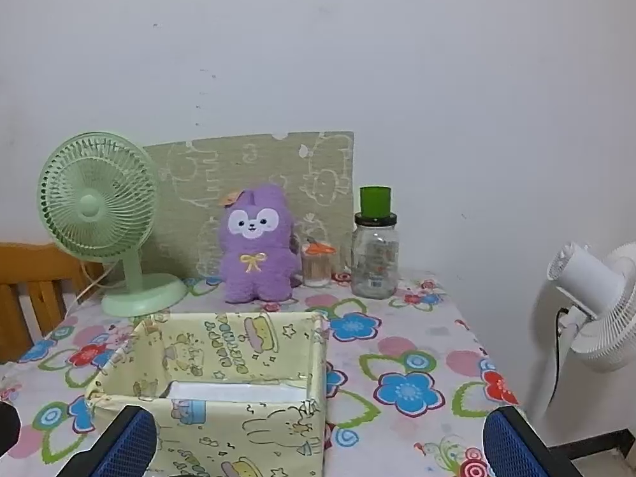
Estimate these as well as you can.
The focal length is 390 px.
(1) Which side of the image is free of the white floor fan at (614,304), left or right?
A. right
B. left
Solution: B
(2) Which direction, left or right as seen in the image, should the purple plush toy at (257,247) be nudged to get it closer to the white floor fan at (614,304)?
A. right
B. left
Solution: A
